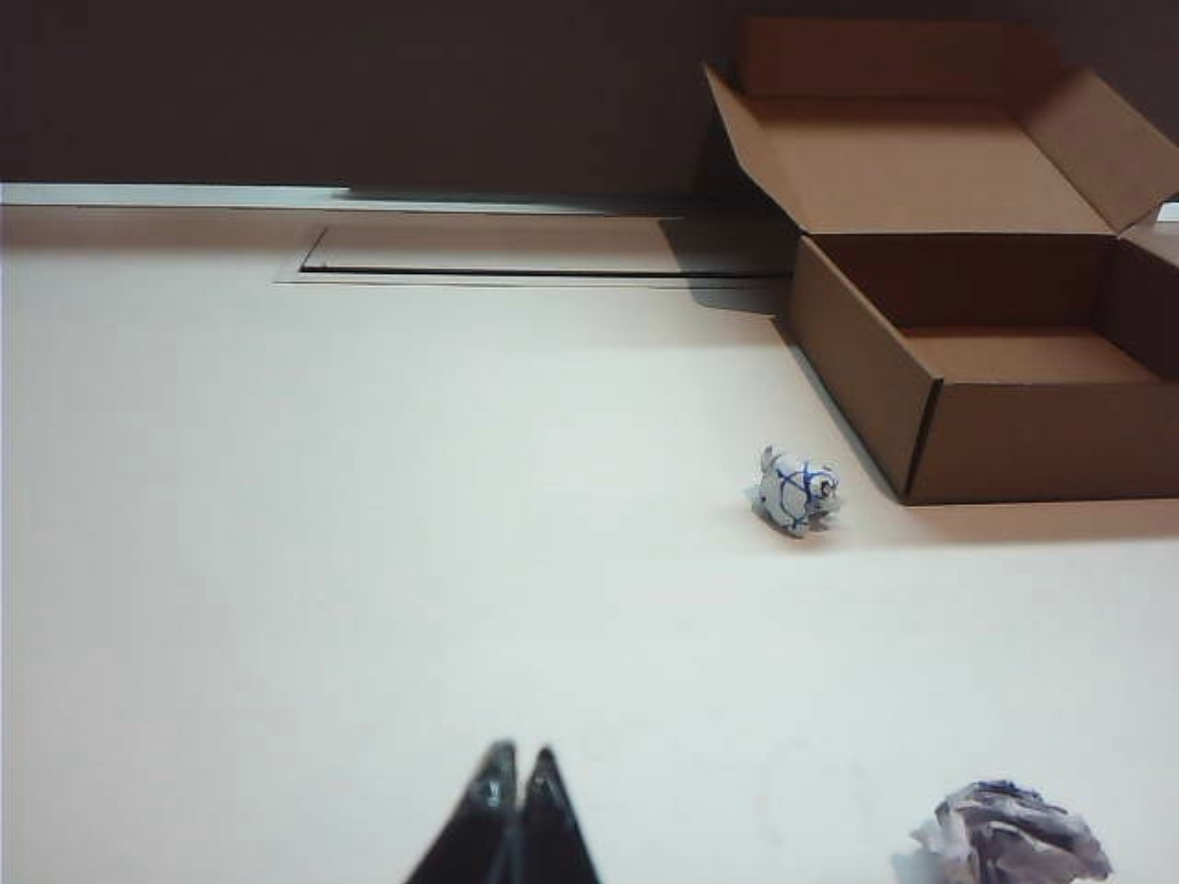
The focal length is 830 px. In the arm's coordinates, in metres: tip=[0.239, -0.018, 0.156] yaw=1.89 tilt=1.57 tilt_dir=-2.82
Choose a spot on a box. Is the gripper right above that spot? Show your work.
Box: pixel (1034, 431)
Going straight down, the gripper lands: below the image
Gap right in the image ≈ 0.191 m
Gap up in the image ≈ 0.255 m
Image right, in the arm's axes = (cos(yaw), sin(yaw)) = (cos(1.89), sin(1.89)) = (-0.314, 0.949)
Image up, in the arm's axes = (-sin(yaw), cos(yaw)) = (-0.949, -0.314)
Move = gap right × image right + gap up × image up = 0.191 × (-0.314, 0.949) + 0.255 × (-0.949, -0.314) = (-0.302, 0.101) m
New position = tip + move = (0.239, -0.018) + (-0.302, 0.101) = (-0.063, 0.083) m
Distance to move = √((-0.302)² + 0.101²) = 0.318 m
Lined up (within 0.02 m)? 0.318 ≥ 0.02, so no
